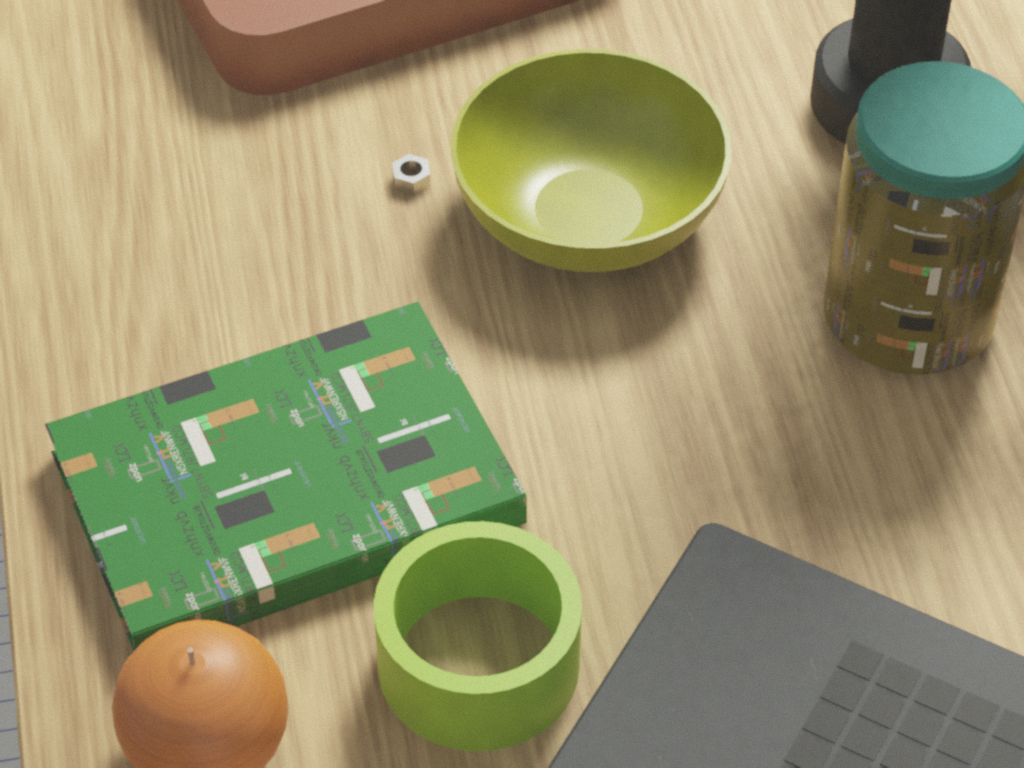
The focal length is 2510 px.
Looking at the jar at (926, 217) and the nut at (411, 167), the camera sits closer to the jar.
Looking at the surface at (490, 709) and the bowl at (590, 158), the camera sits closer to the surface at (490, 709).
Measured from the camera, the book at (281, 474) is 1.21 m away.
